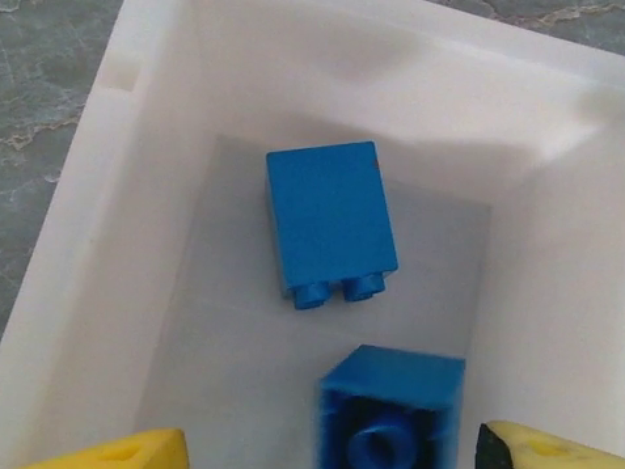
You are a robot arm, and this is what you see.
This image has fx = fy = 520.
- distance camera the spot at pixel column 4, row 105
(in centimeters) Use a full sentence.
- The camera is separated from the spot at pixel column 4, row 105 by 17.8 centimeters.
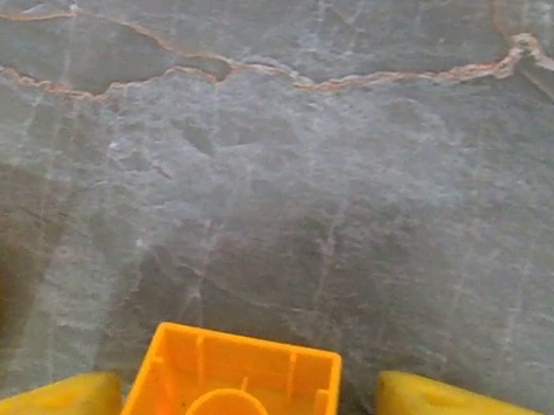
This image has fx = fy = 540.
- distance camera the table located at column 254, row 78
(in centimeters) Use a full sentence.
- The camera is separated from the table located at column 254, row 78 by 10.4 centimeters.
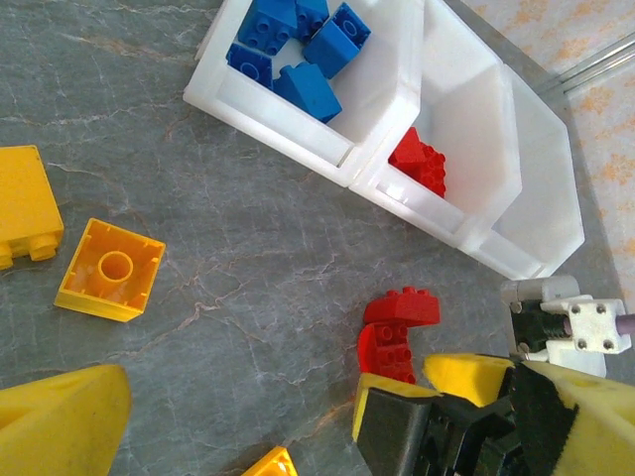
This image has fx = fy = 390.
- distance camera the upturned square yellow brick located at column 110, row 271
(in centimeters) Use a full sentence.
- The camera is separated from the upturned square yellow brick located at column 110, row 271 by 16.3 centimeters.
